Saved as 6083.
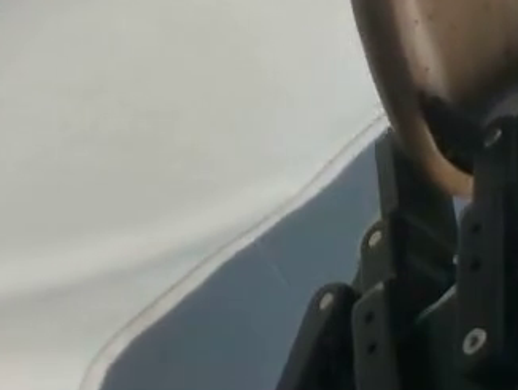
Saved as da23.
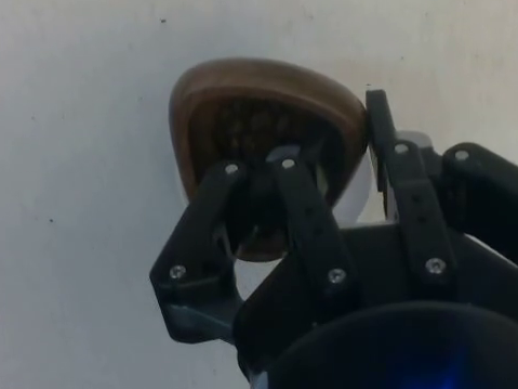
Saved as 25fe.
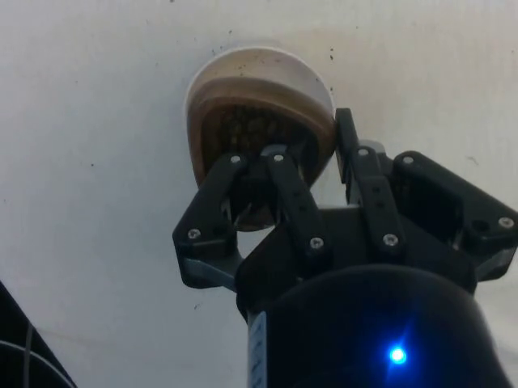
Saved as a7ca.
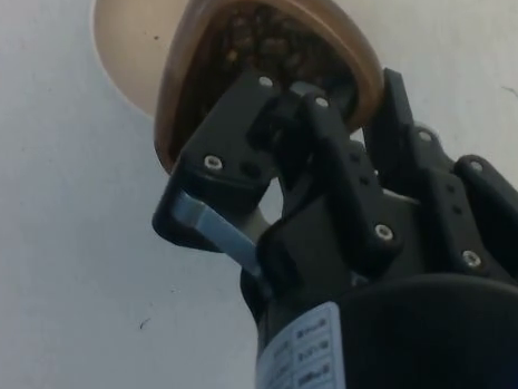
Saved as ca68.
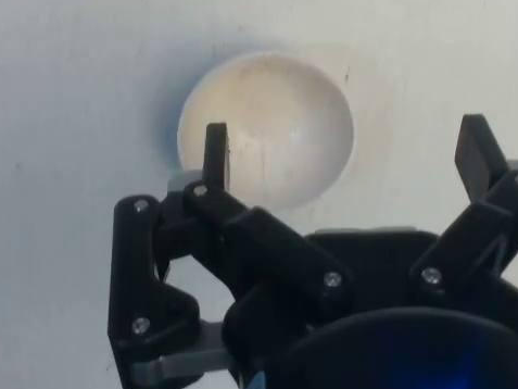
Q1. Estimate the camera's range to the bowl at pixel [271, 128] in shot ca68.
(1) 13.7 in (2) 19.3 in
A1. 2

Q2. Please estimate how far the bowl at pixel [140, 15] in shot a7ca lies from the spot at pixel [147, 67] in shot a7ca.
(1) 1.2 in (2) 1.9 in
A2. 1

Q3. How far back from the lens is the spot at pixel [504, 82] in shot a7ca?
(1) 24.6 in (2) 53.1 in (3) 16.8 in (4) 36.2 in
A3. 3

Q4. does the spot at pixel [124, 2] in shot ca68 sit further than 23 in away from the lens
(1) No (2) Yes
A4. 1

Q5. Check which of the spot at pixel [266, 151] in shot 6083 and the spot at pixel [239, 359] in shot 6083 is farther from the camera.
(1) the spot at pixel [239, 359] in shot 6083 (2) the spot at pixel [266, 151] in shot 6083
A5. 1

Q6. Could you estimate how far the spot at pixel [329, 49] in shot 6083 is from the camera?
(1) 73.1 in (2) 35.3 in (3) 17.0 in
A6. 3

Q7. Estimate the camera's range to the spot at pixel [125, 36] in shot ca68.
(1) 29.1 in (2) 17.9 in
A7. 2

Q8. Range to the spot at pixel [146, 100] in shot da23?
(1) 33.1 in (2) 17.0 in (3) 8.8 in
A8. 2

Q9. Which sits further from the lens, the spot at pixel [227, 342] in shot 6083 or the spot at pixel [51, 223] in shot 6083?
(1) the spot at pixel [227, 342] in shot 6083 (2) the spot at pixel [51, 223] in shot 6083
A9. 1

